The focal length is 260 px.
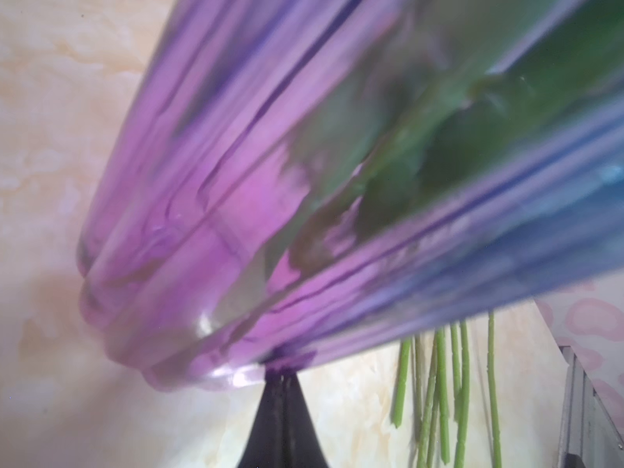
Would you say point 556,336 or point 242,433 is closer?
point 242,433

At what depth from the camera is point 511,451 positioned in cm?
28.8

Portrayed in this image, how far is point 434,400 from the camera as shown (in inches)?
9.02

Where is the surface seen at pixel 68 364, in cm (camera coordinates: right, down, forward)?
(-10.2, 5.1, 9.8)

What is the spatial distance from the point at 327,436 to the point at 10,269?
0.183 m

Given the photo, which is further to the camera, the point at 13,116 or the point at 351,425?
the point at 351,425

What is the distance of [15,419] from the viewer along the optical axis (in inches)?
3.31

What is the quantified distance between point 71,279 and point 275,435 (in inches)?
4.42

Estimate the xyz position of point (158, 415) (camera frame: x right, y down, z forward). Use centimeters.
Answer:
(-7.1, 7.8, 11.2)

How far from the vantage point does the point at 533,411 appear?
0.349 m

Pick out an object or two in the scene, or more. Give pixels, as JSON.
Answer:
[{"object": "purple vase", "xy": [240, 202]}]

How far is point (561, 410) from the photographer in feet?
1.322

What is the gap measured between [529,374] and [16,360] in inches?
19.93

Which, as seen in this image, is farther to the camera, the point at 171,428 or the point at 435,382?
the point at 435,382

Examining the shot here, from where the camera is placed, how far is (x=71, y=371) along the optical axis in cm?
9.8

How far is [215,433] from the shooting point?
12.5 centimetres

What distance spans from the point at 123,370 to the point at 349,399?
5.55 inches

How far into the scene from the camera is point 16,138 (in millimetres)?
109
